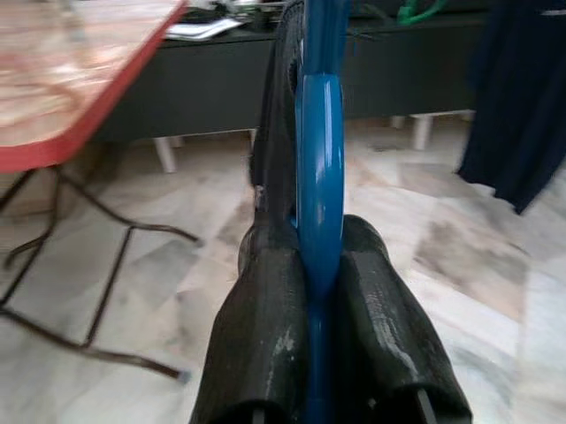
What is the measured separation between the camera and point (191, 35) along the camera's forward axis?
1123 millimetres

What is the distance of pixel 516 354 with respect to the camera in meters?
0.843

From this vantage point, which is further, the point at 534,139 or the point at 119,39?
the point at 534,139

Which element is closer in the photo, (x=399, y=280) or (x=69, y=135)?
(x=399, y=280)

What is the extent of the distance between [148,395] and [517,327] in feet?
2.998

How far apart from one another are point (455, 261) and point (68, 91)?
41.22 inches

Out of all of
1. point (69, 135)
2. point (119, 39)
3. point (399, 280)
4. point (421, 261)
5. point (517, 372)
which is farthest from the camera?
point (421, 261)

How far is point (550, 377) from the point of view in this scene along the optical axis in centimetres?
80.6

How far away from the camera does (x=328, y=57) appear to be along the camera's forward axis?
2.95 inches

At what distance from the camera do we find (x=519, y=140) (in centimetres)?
102.3

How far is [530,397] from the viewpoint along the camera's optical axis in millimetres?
777

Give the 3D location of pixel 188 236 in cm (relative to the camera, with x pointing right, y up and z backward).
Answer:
(-30.5, -6.9, -111.0)

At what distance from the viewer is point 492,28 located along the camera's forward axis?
0.959 m

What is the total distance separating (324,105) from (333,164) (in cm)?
1.3

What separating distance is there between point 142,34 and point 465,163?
1.082m

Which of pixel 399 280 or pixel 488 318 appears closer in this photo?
pixel 399 280

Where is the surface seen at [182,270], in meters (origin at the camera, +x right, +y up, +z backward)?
(-0.310, -0.169, -1.059)

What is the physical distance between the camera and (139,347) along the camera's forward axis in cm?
87.2

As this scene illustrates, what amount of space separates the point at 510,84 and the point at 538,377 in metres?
0.763

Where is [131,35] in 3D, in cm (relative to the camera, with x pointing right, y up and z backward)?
(-26.1, 30.2, -59.0)

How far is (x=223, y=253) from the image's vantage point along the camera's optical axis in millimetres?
1111

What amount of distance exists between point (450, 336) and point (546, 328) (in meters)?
0.249

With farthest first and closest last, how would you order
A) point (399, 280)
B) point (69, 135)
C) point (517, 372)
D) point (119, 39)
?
point (517, 372)
point (119, 39)
point (69, 135)
point (399, 280)
